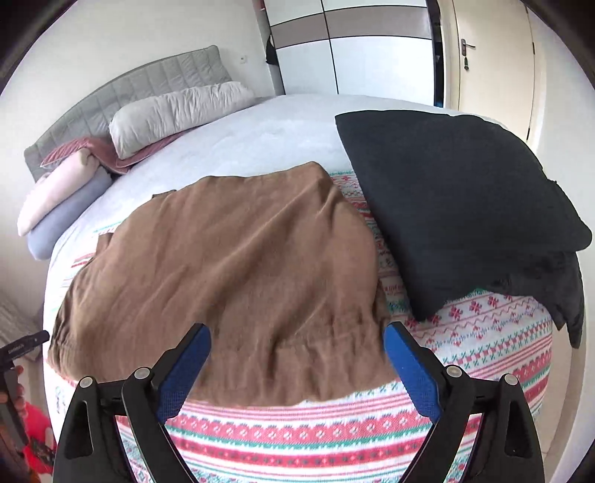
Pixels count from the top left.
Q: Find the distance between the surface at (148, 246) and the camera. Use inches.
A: Looks like 12.0 inches.
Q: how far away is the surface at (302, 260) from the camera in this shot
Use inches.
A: 10.0 inches from the camera.
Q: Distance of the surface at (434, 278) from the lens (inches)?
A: 8.2 inches from the camera.
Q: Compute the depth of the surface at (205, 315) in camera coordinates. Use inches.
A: 8.6 inches or so.
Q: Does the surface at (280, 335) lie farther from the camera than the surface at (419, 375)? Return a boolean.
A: true
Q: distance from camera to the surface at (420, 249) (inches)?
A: Close to 9.3 inches.
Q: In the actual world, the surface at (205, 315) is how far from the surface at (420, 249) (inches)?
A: About 9.7 inches apart.
